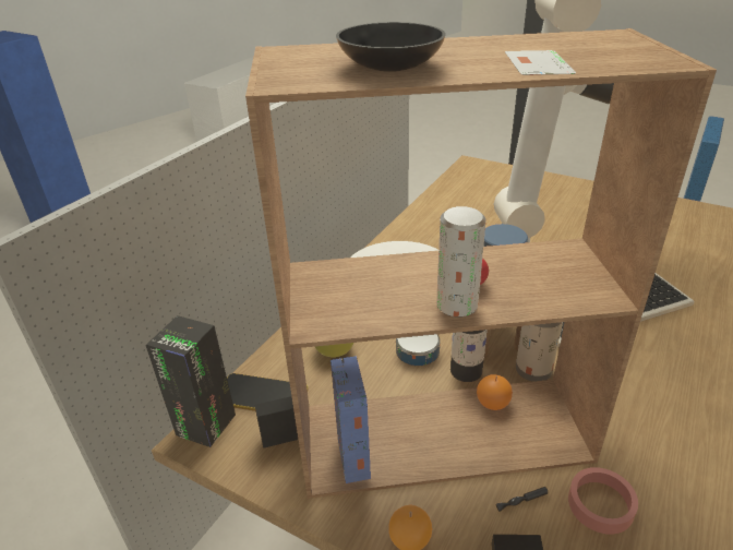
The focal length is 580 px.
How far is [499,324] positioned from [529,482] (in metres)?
0.315

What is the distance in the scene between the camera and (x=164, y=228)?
1.131m

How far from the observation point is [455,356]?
1.044 metres

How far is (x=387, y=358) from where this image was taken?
1.122 metres

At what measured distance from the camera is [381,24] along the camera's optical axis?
63.0 cm

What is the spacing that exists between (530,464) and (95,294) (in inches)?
30.90

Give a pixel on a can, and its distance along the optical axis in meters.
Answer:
(459, 261), 0.681 meters

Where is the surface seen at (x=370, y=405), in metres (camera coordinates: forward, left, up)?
(1.017, -0.007, -0.227)

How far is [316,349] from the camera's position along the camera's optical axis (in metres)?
1.114

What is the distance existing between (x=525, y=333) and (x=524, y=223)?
1.067 feet

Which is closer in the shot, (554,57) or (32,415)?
(554,57)

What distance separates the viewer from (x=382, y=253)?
4.618 ft

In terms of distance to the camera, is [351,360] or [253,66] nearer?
[253,66]

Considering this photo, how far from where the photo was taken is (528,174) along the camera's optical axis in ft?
3.955

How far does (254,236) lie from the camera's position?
4.532 feet

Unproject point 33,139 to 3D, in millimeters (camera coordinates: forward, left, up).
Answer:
(2547, 1424, 580)

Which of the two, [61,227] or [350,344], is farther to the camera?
[350,344]

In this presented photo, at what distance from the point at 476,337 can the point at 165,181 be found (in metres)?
0.639

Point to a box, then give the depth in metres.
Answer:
(192, 379), 0.879 metres
